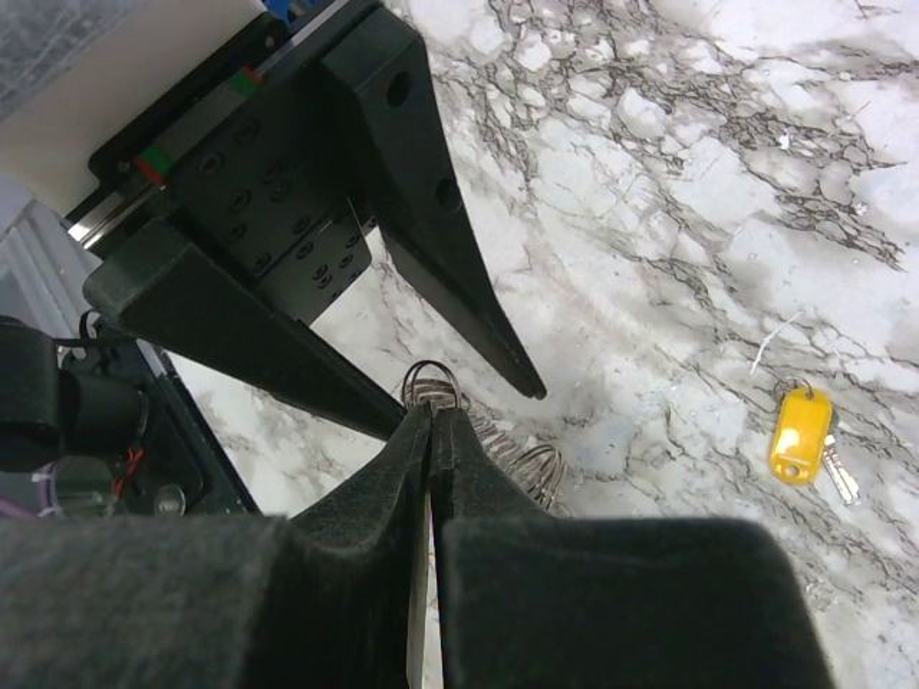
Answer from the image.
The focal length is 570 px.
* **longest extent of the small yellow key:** 0.047m
